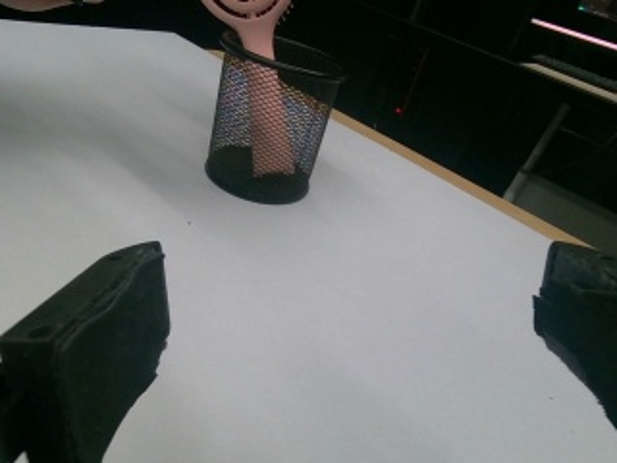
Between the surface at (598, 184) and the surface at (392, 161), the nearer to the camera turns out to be the surface at (392, 161).
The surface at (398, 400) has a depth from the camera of nineteen centimetres.
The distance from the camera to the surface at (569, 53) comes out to one hundred thirty-six centimetres.
